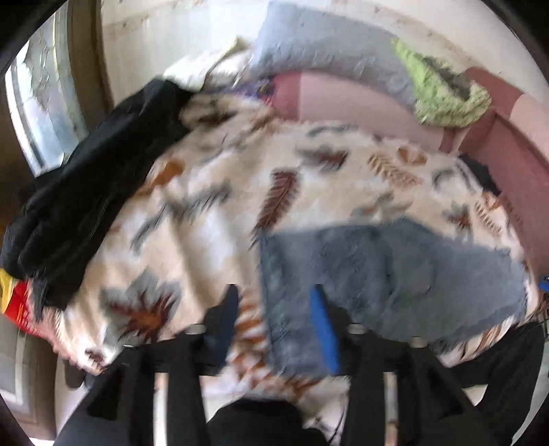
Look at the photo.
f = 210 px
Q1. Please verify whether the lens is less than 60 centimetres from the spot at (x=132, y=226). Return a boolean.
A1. True

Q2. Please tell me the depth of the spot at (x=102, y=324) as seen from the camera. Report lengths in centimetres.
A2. 19.0 centimetres

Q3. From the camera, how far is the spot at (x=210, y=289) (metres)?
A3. 0.234 metres

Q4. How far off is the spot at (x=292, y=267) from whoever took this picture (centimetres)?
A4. 23.7 centimetres

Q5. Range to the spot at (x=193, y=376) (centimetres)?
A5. 5.3 centimetres

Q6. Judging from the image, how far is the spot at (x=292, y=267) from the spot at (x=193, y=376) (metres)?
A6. 0.190 metres

